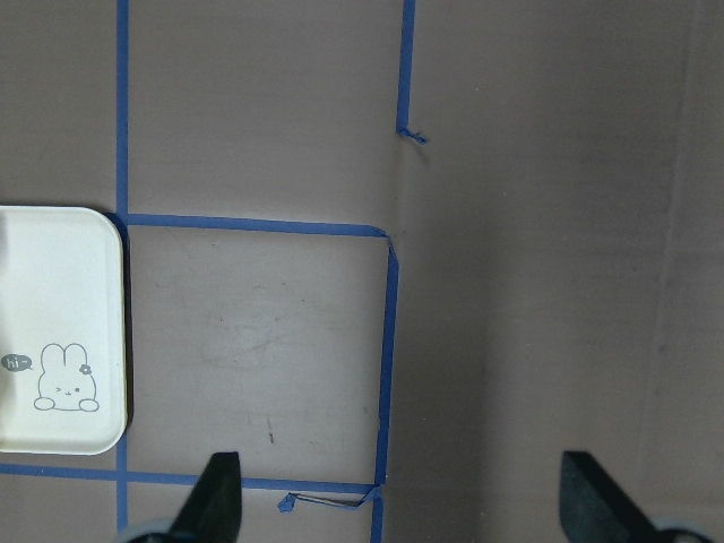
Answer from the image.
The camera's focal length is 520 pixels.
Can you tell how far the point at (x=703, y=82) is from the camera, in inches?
The point at (x=703, y=82) sits about 17.5 inches away.
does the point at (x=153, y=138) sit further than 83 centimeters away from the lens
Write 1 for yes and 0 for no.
0
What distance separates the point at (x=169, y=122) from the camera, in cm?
It's roughly 45.2 centimeters from the lens.
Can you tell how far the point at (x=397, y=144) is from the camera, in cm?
Approximately 45.2 centimeters.
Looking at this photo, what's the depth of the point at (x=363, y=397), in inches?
It's 18.9 inches away.
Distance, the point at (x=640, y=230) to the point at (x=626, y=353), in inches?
I get 4.4 inches.
